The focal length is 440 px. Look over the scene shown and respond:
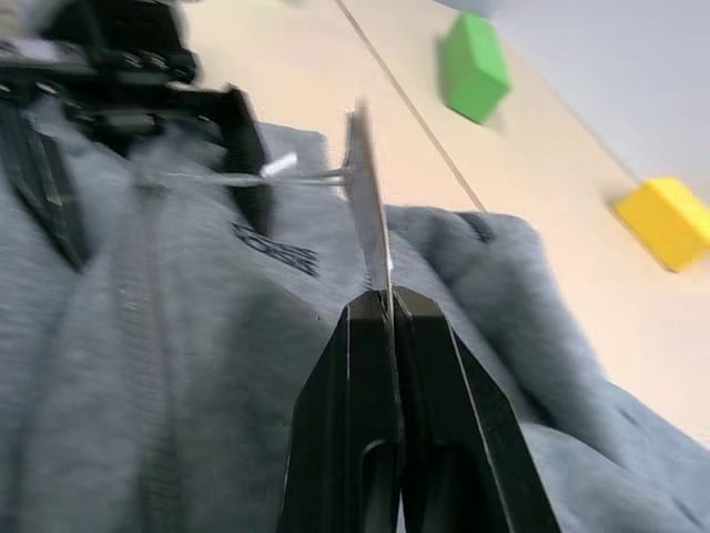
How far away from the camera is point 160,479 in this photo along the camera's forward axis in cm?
9.7

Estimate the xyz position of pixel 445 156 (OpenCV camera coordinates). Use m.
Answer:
(0.083, -0.095, 0.376)

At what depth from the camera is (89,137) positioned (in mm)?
177

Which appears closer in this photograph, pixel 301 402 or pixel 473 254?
pixel 301 402

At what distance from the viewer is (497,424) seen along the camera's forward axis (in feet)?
0.20

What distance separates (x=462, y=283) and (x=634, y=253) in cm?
31.4

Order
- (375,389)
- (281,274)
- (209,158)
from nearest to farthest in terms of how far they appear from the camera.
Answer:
(375,389) < (281,274) < (209,158)

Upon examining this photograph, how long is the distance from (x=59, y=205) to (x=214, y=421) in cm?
8.7

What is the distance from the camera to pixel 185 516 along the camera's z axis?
95mm

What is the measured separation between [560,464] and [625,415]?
0.06m

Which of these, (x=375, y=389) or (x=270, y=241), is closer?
(x=375, y=389)

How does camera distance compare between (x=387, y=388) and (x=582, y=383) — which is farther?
(x=582, y=383)

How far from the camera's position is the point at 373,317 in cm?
7.6

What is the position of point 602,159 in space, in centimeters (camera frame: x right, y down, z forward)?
(33.0, -13.9, 56.3)

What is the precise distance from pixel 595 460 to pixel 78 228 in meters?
0.20

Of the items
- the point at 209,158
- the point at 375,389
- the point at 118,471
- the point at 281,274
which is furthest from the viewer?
the point at 209,158

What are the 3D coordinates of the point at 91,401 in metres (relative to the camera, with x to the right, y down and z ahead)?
(-0.061, 0.032, 0.102)

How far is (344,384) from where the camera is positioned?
6.3 cm

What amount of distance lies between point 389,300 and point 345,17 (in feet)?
1.62

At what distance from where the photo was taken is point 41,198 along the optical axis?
13.4 centimetres

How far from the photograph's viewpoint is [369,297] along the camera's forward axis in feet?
0.27

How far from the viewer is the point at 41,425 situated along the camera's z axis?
98 mm
